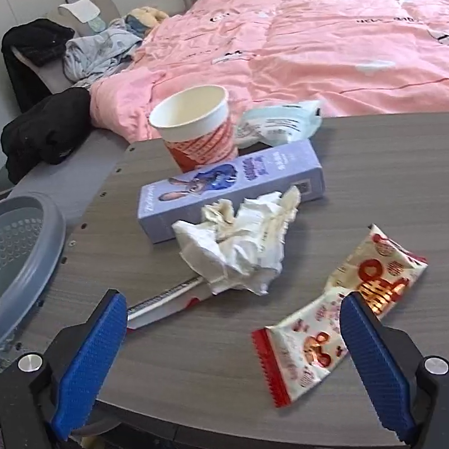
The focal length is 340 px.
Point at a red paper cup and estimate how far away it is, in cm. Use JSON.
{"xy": [194, 125], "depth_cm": 26.3}
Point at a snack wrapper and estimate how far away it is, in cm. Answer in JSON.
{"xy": [300, 349], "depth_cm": 16.6}
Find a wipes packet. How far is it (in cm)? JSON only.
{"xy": [275, 125], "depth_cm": 31.4}
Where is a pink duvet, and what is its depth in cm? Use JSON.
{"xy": [359, 37], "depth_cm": 74.2}
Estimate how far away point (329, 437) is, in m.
0.14
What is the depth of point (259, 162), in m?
0.28
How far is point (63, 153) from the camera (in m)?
0.80
